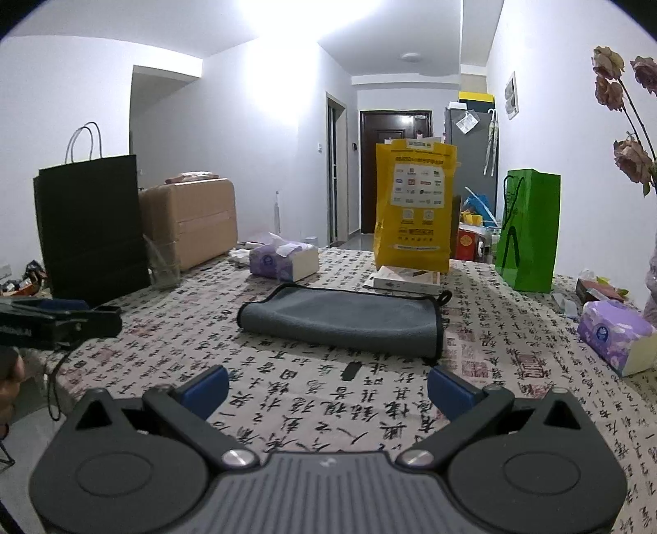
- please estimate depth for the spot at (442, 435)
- Roughly 0.063 m.
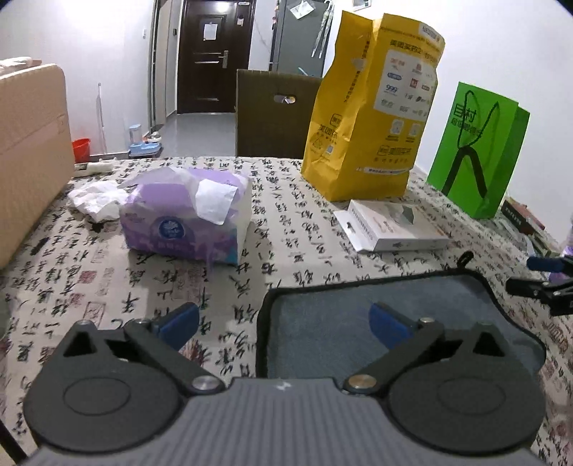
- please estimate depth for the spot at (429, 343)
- Roughly 0.073 m.
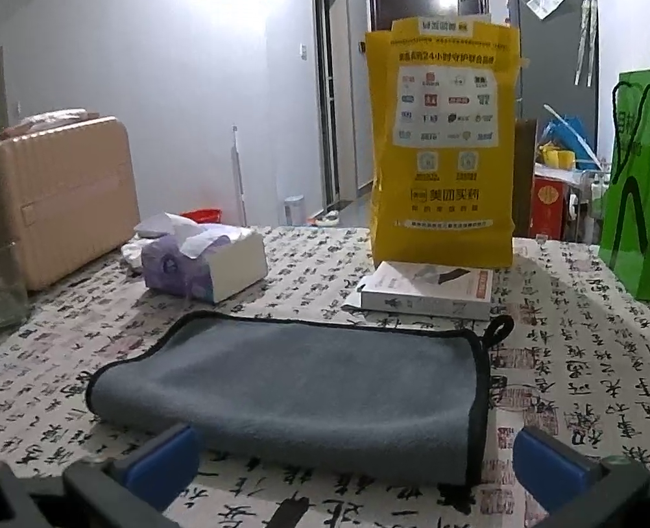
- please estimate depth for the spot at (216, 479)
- Roughly 0.276 m.
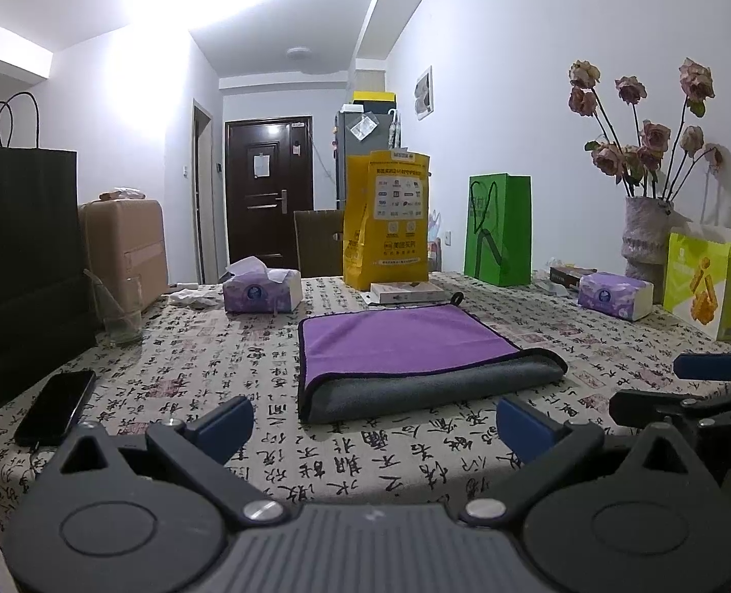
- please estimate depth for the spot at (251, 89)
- Roughly 4.354 m.
